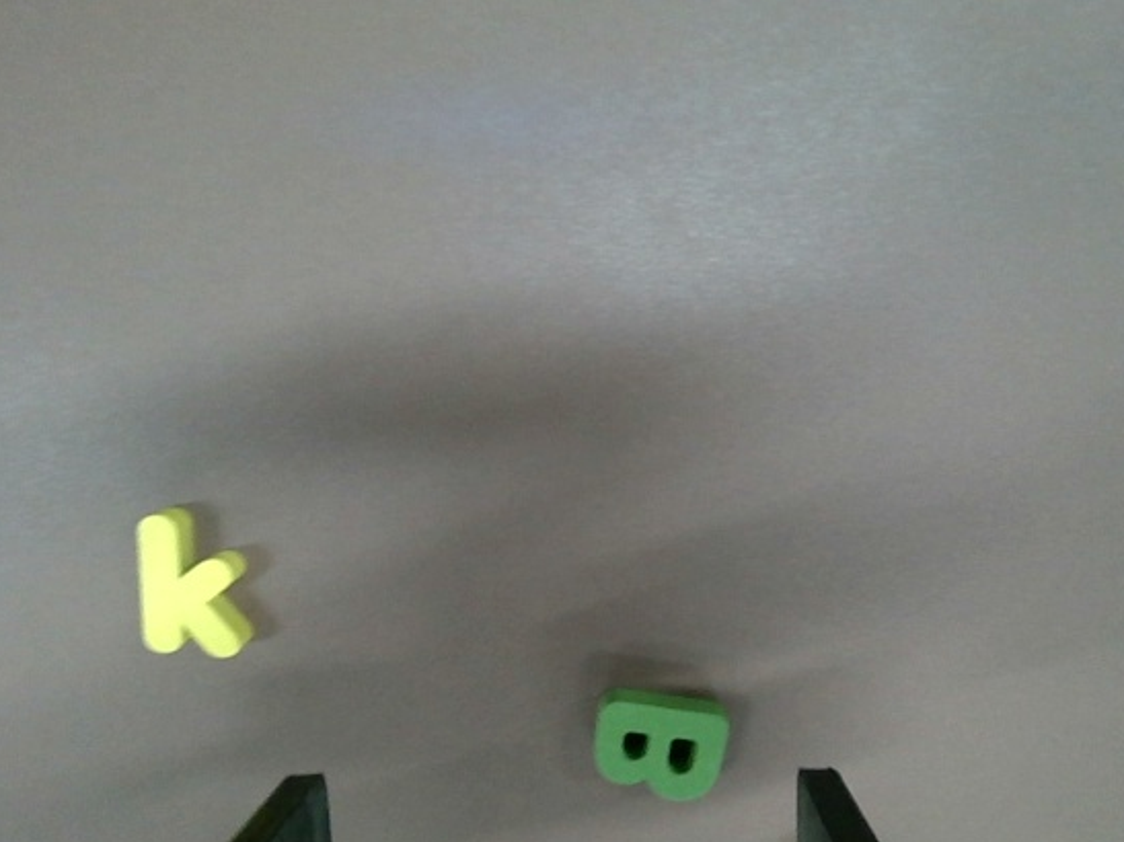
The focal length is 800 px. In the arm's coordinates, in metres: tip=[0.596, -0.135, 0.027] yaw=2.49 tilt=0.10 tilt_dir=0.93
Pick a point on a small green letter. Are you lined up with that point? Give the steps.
Small green letter: pixel (656, 738)
Where the gripper would land: (570, 706)
Offset right in the image ≈ 0.020 m
Offset up in the image ≈ -0.005 m
Image right, in the arm's axes = (cos(yaw), sin(yaw)) = (cos(2.49), sin(2.49)) = (-0.795, 0.606)
Image up, in the arm's axes = (-sin(yaw), cos(yaw)) = (-0.606, -0.795)
Move = offset right × image right + offset up × image up = 0.020 × (-0.795, 0.606) + (-0.005) × (-0.606, -0.795) = (-0.013, 0.016) m
Target = tip + move = (0.596, -0.135) + (-0.013, 0.016) = (0.583, -0.119) m
Distance to move = √((-0.013)² + 0.016²) = 0.021 m
Lined up (within 0.02 m)? 0.021 ≥ 0.02, so no
